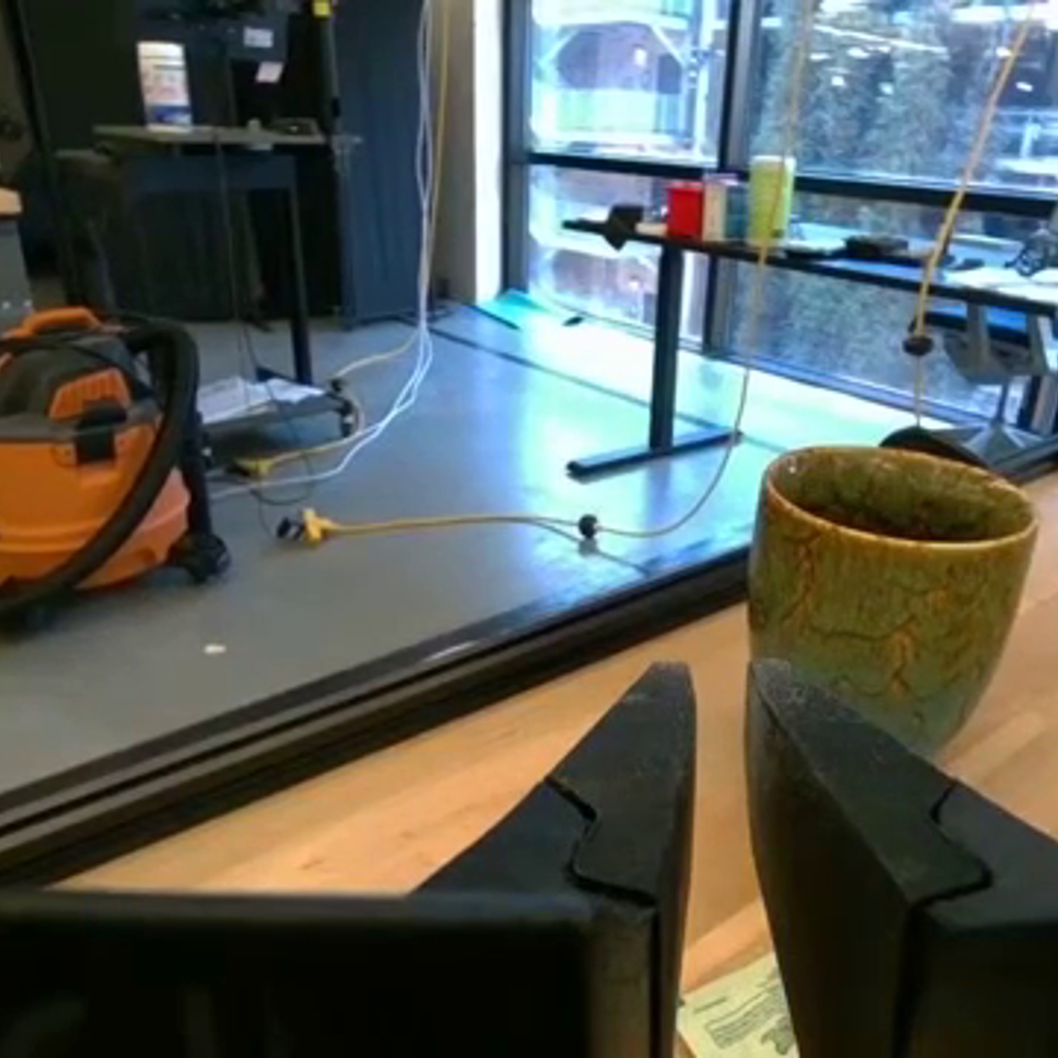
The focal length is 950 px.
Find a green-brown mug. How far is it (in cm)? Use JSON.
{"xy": [853, 498], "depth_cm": 39.2}
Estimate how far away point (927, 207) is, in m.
3.574
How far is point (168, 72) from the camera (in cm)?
271.2
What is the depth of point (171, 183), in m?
2.969
